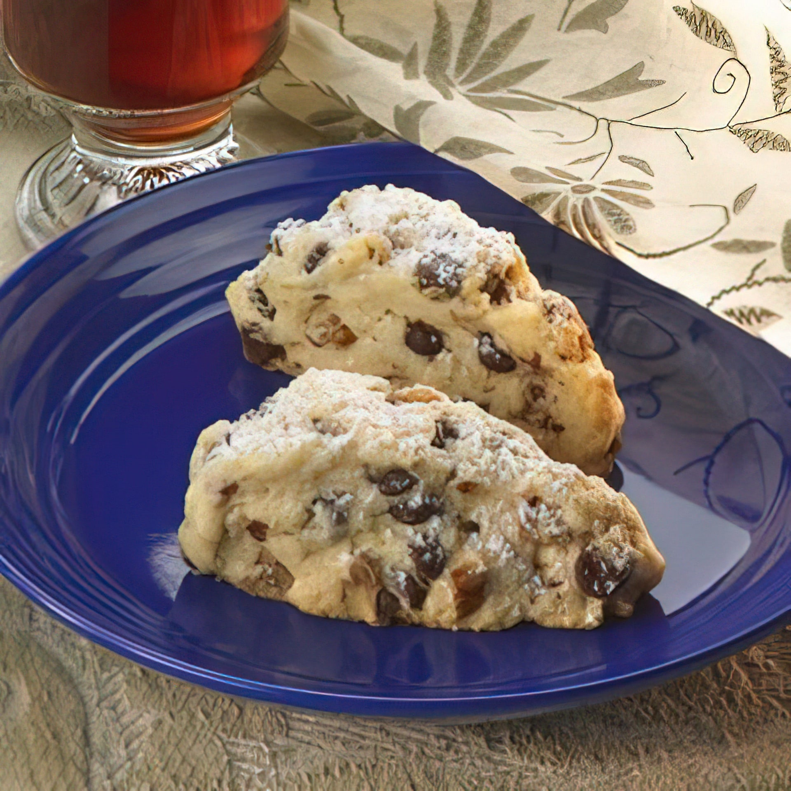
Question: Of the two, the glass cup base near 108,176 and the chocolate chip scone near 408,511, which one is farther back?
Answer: Farther: the glass cup base

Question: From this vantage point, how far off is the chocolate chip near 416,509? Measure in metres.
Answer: Around 0.333 m.

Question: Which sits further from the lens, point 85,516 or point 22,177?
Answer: That's point 22,177.

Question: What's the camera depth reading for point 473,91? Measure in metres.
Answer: 0.478 m from the camera.

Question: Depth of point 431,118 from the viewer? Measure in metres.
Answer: Roughly 0.475 m.

